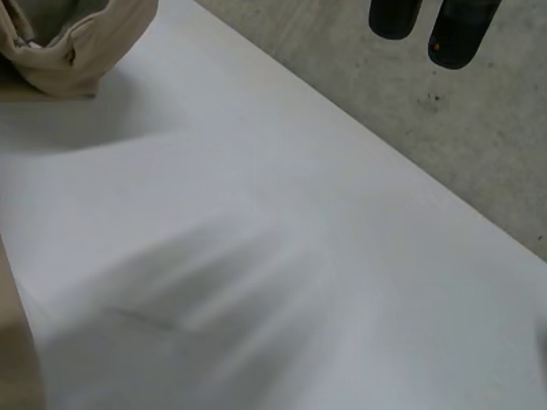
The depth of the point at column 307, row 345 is 27.4 centimeters.
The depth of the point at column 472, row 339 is 37.5 centimeters.
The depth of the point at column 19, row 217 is 23.3 centimeters.
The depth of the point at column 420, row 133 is 66.7 centimeters.
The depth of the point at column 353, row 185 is 49.0 centimeters.
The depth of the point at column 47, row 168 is 27.0 centimeters.
